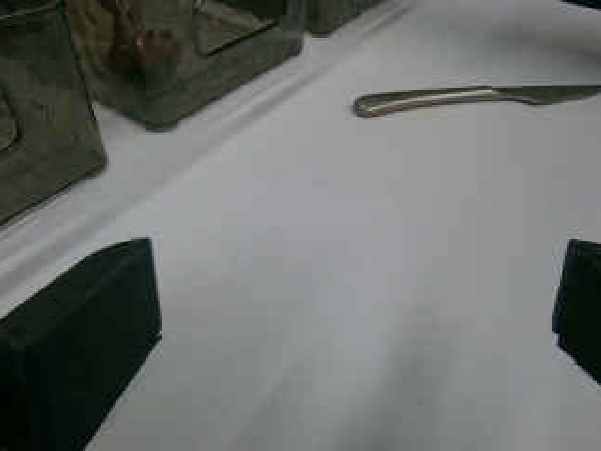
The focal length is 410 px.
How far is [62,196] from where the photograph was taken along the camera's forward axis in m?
0.19

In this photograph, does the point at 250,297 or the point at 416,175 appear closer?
the point at 250,297

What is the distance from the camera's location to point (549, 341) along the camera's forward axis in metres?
0.16

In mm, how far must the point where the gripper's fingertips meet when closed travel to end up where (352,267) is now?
66

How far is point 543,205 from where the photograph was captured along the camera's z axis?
8.48 inches

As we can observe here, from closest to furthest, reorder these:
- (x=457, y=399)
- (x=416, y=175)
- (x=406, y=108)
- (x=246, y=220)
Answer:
(x=457, y=399) < (x=246, y=220) < (x=416, y=175) < (x=406, y=108)

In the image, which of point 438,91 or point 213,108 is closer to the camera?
point 213,108

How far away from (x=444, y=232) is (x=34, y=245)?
7.16 inches

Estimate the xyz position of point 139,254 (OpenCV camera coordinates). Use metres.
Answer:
(-0.030, 0.005, 0.078)

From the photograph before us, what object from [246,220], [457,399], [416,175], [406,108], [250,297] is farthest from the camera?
[406,108]

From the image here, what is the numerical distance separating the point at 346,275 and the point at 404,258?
0.03 m

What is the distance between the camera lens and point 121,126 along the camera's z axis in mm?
233

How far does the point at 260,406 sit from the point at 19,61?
0.495ft

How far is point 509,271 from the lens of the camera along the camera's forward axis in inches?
7.19

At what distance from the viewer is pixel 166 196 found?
7.82 inches

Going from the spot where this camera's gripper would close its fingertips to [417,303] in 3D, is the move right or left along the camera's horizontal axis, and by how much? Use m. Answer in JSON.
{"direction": "right", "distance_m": 0.034}

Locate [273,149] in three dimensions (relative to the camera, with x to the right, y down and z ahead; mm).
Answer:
(-15, -43, 230)

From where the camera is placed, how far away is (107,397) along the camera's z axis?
2.85 inches

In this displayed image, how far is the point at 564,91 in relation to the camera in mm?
301

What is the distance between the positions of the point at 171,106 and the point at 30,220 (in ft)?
0.30

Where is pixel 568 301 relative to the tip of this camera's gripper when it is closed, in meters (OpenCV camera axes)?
(0.039, 0.008, -0.033)

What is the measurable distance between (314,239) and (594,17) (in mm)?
463

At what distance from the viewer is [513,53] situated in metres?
0.35

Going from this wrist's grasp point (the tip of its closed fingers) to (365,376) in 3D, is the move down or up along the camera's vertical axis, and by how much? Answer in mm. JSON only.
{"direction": "down", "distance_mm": 47}

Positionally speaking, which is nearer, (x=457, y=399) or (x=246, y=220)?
(x=457, y=399)

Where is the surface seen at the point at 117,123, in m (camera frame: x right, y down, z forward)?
(-0.104, -0.058, 0.236)

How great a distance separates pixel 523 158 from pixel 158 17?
217 millimetres
